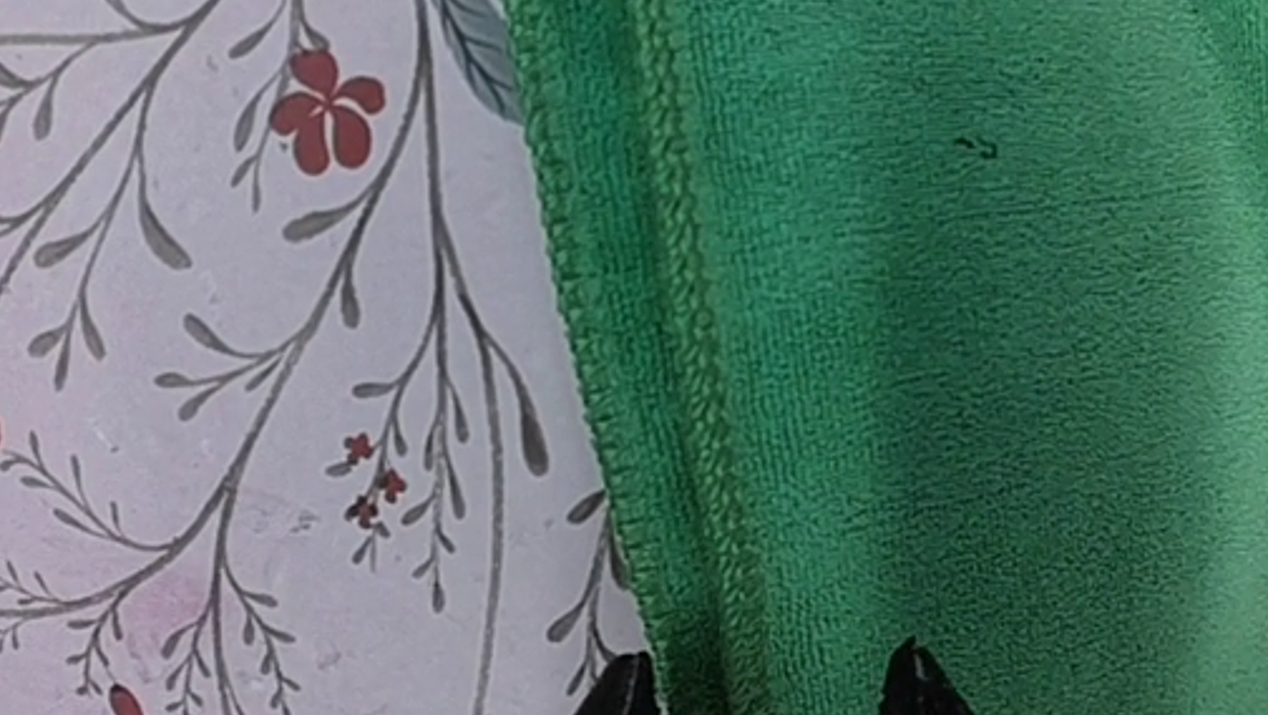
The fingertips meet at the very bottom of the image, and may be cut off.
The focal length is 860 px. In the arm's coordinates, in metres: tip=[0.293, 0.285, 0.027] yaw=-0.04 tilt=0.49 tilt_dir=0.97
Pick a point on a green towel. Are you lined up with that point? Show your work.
Green towel: at (952, 101)
Where the gripper would land: (740, 637)
Offset right in the image ≈ 0.031 m
Offset up in the image ≈ 0.071 m
Image right, in the arm's axes = (cos(yaw), sin(yaw)) = (cos(-0.04), sin(-0.04)) = (0.999, -0.040)
Image up, in the arm's axes = (-sin(yaw), cos(yaw)) = (0.040, 0.999)
Move = offset right × image right + offset up × image up = 0.031 × (0.999, -0.040) + 0.071 × (0.040, 0.999) = (0.034, 0.070) m
Goal = tip + move = (0.293, 0.285) + (0.034, 0.070) = (0.327, 0.355) m
Length of the move = √(0.034² + 0.070²) = 0.078 m
Lined up (within 0.02 m)? 0.078 ≥ 0.02, so no
